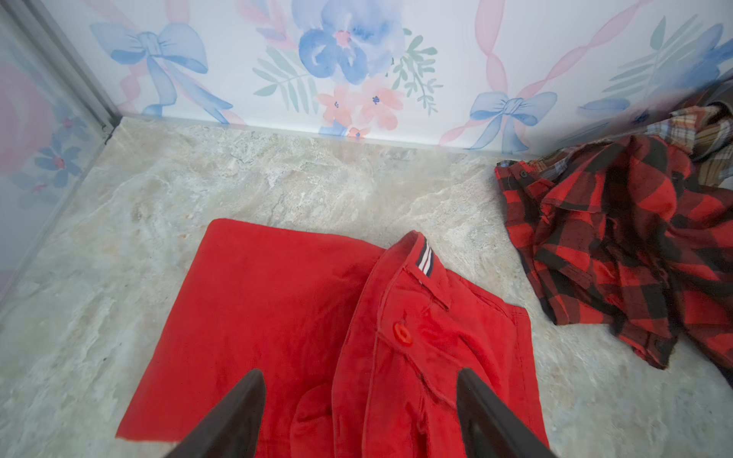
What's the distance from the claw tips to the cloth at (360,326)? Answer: 12.4 cm.
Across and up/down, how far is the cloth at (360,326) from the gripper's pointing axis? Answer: 0.1 cm right, 7.5 cm down.
